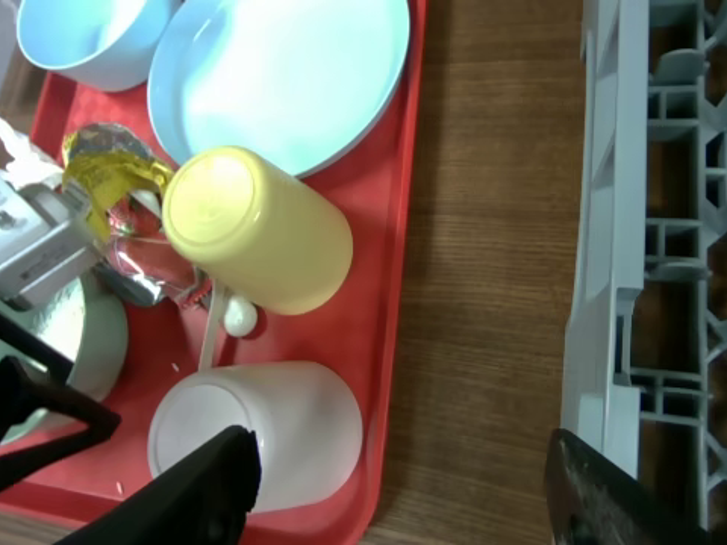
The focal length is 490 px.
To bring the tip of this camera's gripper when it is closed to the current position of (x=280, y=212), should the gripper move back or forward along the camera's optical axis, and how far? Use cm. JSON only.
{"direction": "forward", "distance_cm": 12.7}

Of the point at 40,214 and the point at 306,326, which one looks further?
the point at 306,326

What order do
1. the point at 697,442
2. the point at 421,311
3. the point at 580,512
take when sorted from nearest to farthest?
the point at 580,512 < the point at 697,442 < the point at 421,311

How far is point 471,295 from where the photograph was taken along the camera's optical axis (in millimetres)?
260

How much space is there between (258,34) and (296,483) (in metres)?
0.296

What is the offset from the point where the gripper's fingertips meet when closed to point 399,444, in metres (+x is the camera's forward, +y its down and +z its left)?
(0.158, 0.054, -0.012)

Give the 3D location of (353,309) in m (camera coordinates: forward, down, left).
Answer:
(0.277, 0.021, 0.005)

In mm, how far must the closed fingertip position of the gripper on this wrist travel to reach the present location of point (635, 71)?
146

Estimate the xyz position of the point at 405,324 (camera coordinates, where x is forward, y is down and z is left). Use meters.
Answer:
(0.268, 0.028, -0.023)

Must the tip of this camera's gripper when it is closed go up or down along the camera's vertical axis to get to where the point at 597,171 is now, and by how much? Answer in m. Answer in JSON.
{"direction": "up", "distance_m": 0.075}

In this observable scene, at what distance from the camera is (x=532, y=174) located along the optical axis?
0.869 feet

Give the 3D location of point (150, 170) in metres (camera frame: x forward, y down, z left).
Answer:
(0.298, -0.060, 0.125)

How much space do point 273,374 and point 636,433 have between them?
146 mm

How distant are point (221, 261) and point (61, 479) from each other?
0.674 feet

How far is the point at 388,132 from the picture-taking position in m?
0.297

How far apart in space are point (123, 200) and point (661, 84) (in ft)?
0.994

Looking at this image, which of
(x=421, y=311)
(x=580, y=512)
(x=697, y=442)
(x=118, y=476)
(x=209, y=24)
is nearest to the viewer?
(x=580, y=512)

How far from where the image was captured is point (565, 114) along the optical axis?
267 millimetres

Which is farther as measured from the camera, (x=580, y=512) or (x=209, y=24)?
(x=209, y=24)

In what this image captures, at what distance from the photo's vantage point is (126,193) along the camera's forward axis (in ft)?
0.986

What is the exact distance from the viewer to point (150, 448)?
7.89 inches

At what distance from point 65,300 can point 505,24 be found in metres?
0.323

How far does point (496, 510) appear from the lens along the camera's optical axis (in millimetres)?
230

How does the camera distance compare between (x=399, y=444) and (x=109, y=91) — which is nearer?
(x=399, y=444)

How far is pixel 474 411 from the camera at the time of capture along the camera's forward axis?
24.5 cm

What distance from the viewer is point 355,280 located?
281mm

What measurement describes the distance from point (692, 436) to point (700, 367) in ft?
0.098
